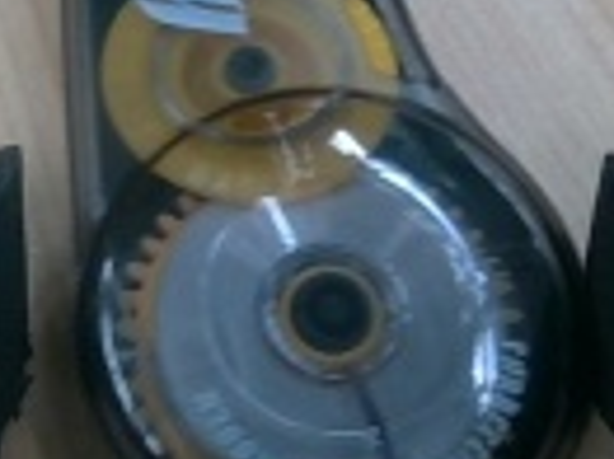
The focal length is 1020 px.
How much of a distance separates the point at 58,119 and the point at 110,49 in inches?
1.10

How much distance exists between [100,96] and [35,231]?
0.094ft

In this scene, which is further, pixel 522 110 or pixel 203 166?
pixel 522 110

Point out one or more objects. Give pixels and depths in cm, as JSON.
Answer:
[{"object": "correction tape dispenser", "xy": [316, 302], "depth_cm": 8.2}]

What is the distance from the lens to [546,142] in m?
0.12

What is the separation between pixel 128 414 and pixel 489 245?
35mm

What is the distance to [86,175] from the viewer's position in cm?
8.5

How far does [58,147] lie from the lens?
11.4 cm

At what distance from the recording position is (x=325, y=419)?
9.3 cm

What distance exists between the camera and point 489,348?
0.08m

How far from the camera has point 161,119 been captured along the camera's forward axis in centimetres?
8.6

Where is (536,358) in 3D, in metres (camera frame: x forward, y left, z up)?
(0.084, -0.018, -0.010)

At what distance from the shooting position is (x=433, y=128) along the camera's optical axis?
8.6 centimetres

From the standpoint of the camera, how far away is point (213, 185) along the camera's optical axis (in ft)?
0.27

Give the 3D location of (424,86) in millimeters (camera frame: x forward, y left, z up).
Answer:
(91, -10, 13)

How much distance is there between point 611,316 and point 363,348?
0.02 m
